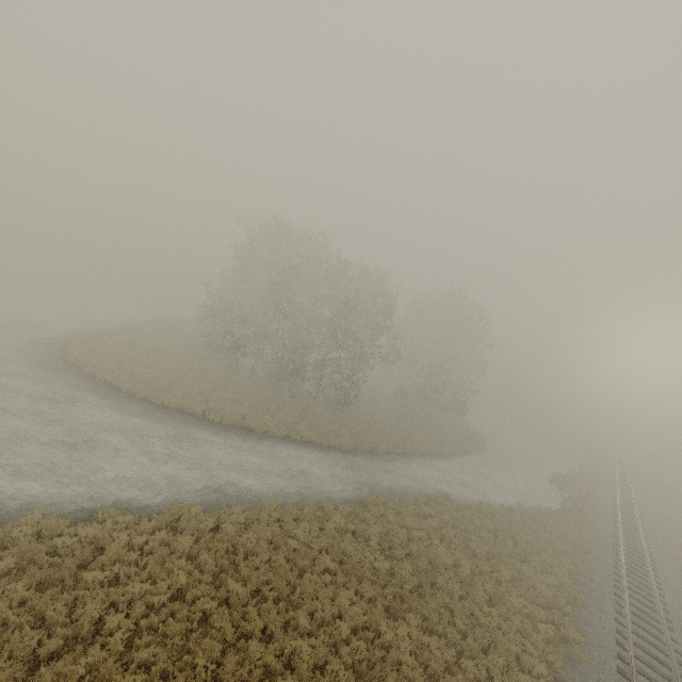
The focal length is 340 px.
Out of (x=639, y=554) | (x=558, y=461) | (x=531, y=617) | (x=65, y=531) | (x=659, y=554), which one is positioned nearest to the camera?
(x=65, y=531)

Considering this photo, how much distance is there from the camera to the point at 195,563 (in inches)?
467

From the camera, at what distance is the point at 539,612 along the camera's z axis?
1551cm

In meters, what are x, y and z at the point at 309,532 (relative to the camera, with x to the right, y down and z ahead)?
(-1.46, 8.86, 15.79)

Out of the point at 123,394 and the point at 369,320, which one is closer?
the point at 123,394

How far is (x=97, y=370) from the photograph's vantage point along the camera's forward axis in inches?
923

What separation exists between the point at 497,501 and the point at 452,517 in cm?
900

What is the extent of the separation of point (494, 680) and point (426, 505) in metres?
10.8

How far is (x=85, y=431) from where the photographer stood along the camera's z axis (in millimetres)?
17562

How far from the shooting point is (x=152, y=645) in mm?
8781

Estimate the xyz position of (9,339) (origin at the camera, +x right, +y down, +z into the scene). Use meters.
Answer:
(-24.08, -0.12, 24.73)

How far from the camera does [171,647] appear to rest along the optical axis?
899 centimetres

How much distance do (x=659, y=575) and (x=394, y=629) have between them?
22989 mm

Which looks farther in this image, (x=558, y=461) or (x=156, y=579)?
(x=558, y=461)

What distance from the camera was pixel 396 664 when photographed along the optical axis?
36.2 ft

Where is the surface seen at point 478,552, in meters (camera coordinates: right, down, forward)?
(7.35, 11.27, 18.17)

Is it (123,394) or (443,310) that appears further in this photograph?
(443,310)

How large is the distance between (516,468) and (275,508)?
33730mm

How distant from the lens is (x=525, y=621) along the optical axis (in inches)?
574

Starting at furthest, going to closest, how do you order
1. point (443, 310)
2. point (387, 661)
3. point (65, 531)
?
point (443, 310) > point (65, 531) > point (387, 661)
